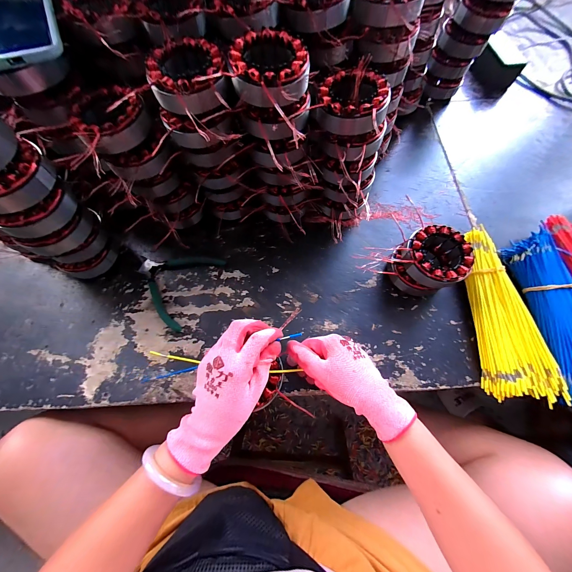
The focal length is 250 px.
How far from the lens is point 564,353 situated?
330mm

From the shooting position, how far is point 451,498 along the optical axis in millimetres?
221

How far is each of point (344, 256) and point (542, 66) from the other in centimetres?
73.0

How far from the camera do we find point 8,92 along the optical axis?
278 mm

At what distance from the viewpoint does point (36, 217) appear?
282 millimetres

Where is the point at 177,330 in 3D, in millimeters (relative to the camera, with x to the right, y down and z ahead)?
(-165, 67, 376)

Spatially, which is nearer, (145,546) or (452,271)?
(145,546)

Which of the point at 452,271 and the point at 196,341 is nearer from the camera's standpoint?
the point at 452,271

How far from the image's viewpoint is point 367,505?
0.405 m

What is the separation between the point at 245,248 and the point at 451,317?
1.147 ft

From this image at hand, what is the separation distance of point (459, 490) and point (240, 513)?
267 millimetres

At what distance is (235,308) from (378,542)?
39.1 cm

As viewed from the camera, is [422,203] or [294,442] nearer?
[422,203]

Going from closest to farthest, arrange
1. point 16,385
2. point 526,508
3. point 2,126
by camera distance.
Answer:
1. point 2,126
2. point 526,508
3. point 16,385

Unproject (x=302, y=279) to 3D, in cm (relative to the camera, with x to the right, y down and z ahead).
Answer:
(2.8, -1.1, 41.0)

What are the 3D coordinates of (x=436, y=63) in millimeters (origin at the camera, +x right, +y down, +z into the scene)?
(305, -451, 502)

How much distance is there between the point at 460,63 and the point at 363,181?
0.366 meters

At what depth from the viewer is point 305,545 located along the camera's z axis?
12.08 inches

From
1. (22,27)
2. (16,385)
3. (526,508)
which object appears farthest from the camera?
(16,385)

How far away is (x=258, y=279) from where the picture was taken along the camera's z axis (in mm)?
411

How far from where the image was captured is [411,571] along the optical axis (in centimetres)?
32.0

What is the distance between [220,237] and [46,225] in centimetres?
22.4

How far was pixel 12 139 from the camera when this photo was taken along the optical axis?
0.810 feet
